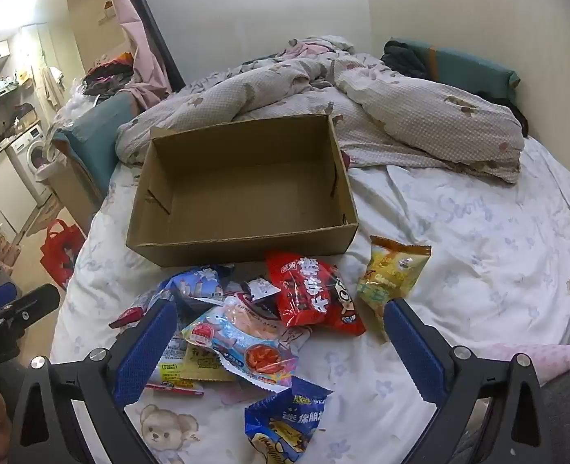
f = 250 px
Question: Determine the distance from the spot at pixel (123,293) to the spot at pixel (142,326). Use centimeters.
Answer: I'd say 31 cm.

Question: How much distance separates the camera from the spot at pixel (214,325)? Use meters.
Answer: It's 0.22 m away.

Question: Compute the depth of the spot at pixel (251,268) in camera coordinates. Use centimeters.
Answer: Estimated at 34 cm.

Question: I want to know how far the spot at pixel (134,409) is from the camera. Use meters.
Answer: Approximately 0.20 m.

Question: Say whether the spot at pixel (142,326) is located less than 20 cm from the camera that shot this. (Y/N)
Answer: Y.

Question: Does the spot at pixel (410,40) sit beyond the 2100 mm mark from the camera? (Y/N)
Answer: N.

